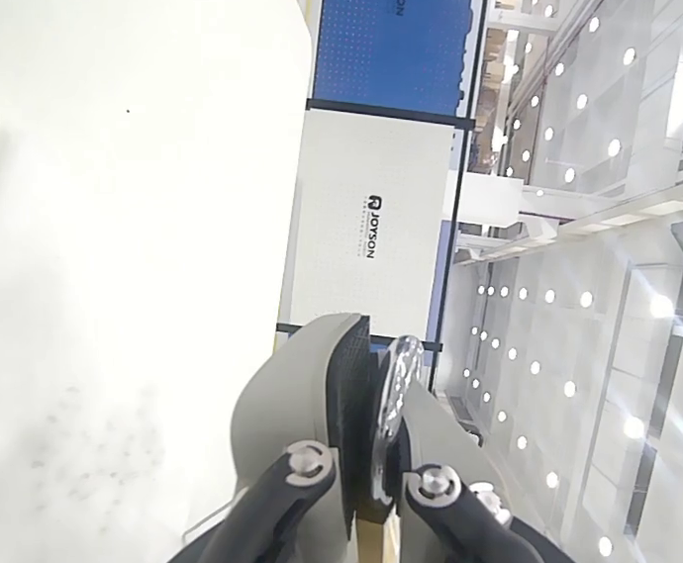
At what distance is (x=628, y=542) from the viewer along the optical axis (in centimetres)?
565.0

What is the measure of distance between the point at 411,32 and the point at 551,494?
6.976 m

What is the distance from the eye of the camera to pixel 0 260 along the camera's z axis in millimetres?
189

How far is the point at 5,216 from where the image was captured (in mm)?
190

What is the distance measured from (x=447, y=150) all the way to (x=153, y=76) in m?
2.776

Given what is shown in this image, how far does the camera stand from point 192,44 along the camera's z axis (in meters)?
0.325

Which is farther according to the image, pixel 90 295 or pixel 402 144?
pixel 402 144

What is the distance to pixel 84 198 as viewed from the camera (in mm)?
236

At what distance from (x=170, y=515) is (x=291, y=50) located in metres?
0.473

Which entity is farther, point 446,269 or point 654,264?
point 654,264

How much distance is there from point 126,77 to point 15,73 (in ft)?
0.250

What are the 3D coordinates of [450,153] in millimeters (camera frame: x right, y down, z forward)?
(644, -741, 2884)

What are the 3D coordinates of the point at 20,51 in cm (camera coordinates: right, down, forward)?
(-11.7, -8.3, 19.0)

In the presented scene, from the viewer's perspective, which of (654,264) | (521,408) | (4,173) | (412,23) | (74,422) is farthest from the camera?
(521,408)

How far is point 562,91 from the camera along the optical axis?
8.135 metres

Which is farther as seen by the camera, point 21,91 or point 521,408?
point 521,408

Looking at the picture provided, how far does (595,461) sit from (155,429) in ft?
25.351

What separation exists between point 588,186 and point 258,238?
25.677 feet

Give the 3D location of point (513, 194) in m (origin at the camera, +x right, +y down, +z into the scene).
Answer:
(2.710, -1.372, 7.584)

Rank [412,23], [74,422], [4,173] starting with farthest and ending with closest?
[412,23] > [74,422] > [4,173]

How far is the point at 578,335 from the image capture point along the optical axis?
7039mm

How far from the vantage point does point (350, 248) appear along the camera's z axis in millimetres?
2981

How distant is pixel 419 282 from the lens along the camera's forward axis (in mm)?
2923
